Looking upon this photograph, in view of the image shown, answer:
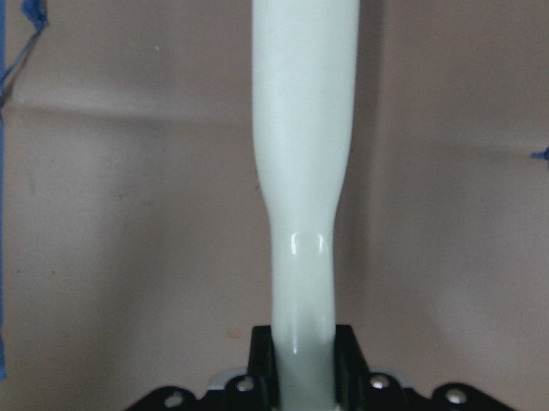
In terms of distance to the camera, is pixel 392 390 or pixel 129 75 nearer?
pixel 392 390

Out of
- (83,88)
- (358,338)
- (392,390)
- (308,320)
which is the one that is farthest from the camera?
(358,338)

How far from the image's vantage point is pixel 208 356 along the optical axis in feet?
0.95

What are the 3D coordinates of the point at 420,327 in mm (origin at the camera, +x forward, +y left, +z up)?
(298, -109, -92)

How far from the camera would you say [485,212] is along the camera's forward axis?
29.4 cm

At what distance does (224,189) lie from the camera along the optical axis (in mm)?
279

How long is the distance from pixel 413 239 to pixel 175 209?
17.2 cm

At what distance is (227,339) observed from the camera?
0.29 m

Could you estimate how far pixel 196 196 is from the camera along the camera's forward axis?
10.95 inches

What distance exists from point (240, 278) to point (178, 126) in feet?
0.38

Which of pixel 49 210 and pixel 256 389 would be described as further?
pixel 49 210

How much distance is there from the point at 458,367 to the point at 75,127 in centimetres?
32.7

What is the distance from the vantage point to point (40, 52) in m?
0.26

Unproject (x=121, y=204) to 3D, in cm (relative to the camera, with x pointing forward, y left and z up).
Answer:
(27.5, 10.5, 0.1)

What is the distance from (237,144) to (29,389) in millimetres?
227

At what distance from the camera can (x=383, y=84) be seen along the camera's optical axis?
0.28 metres

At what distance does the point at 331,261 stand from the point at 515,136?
219 millimetres

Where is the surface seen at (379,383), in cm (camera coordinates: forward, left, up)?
(11.2, -3.0, -5.0)

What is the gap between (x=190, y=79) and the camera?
0.889ft

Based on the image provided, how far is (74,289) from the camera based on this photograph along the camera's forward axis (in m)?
0.28

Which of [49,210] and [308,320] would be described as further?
[49,210]

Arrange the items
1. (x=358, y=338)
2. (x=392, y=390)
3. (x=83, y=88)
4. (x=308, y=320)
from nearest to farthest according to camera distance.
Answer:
(x=392, y=390)
(x=308, y=320)
(x=83, y=88)
(x=358, y=338)

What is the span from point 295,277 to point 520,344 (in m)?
0.25
